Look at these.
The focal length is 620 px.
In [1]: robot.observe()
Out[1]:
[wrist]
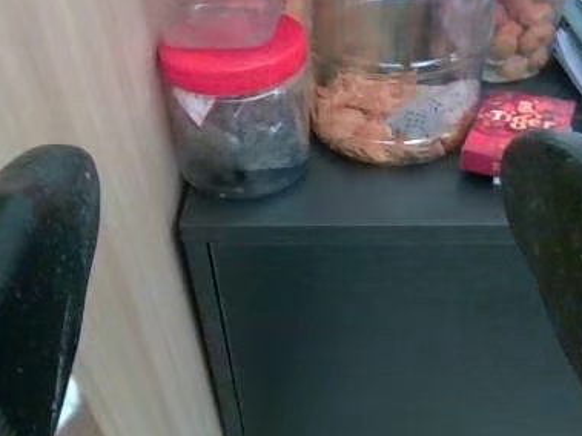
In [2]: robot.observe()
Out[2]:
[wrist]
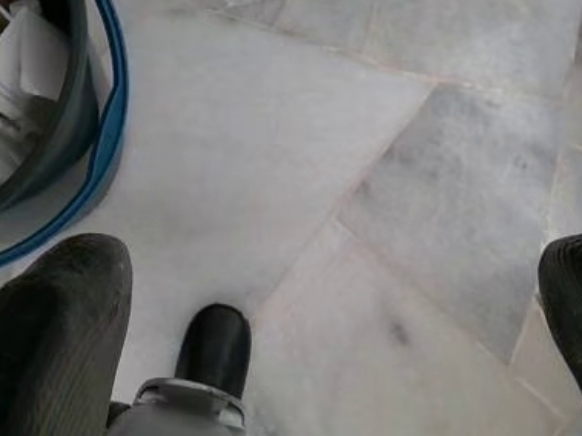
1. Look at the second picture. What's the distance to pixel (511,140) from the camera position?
Estimated at 66 cm.
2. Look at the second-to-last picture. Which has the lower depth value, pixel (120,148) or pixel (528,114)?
Pretty sure it's pixel (120,148).
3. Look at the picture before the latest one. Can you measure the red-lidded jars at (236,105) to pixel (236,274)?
Close to 11 cm.
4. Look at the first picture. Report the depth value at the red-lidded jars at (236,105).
About 37 cm.
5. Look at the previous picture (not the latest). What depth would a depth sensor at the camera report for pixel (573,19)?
Maybe 50 cm.
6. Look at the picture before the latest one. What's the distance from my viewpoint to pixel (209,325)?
45 cm.
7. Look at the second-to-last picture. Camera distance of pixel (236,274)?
Its depth is about 41 cm.
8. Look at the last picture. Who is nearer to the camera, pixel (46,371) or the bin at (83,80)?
Pixel (46,371) sits closer.
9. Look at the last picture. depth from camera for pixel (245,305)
Estimated at 63 cm.
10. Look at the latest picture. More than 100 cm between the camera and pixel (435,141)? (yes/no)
no
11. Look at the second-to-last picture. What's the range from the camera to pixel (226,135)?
38 cm or so.
